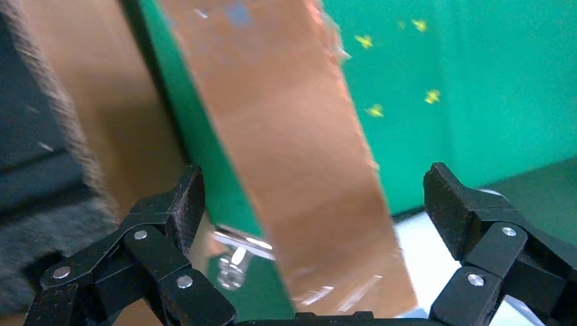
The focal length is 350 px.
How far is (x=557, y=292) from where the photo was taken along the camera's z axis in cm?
9.3

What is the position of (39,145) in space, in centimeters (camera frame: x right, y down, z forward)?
(-25.2, -1.8, 35.0)

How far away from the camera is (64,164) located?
1.147 feet

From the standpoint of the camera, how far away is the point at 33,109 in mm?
341

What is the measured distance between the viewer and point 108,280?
0.314ft

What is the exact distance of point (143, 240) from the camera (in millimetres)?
102

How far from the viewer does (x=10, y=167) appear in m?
0.345

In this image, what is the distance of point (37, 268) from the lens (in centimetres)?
26.5

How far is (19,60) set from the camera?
0.327 m

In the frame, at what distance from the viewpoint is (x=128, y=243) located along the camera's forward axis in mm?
102
